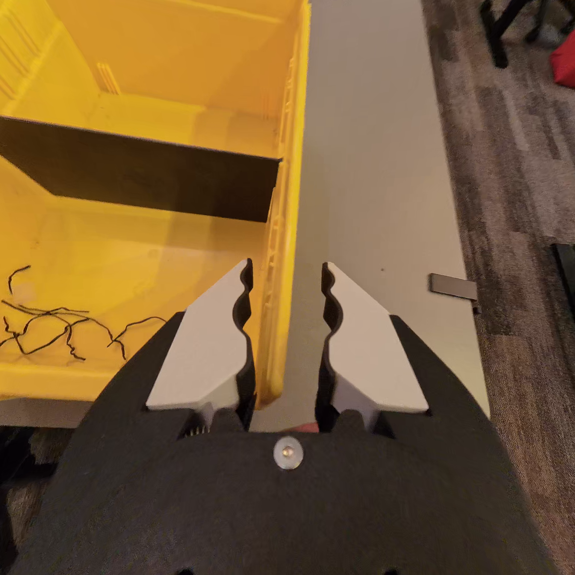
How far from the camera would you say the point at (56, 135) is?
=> about 14.7cm
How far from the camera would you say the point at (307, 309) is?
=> about 20.6cm
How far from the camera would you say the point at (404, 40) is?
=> about 33.6cm
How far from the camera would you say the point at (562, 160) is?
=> about 133.5cm
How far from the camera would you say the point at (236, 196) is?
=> about 18.9cm
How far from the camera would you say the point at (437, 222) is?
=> about 24.9cm
